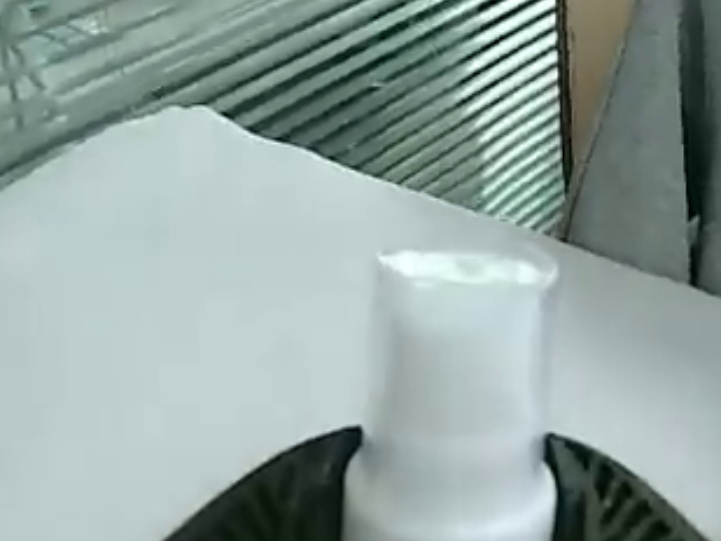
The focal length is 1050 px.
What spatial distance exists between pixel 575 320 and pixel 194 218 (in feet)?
0.789

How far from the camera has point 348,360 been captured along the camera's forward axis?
1.704 ft

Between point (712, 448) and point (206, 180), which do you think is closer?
point (712, 448)

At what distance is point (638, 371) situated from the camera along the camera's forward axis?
49.2 cm

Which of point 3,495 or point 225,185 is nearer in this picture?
point 3,495

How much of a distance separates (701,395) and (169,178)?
363 mm

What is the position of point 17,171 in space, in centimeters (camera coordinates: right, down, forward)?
(-23.0, -6.7, 74.8)

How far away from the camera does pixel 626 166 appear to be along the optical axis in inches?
21.03

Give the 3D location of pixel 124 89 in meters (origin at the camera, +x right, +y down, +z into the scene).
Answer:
(-0.168, -0.130, 0.789)

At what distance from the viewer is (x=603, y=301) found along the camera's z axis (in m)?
0.539

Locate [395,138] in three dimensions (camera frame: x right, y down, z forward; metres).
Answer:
(0.034, -0.126, 1.006)

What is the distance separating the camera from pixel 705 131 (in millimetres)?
497

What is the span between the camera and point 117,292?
0.588 m

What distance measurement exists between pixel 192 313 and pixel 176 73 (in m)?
0.310

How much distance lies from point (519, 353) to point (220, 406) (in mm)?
402

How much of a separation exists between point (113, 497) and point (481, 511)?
0.380 metres

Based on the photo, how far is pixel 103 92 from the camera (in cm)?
77.5

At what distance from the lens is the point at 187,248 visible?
2.015ft

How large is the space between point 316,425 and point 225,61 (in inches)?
17.32

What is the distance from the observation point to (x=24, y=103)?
737 millimetres
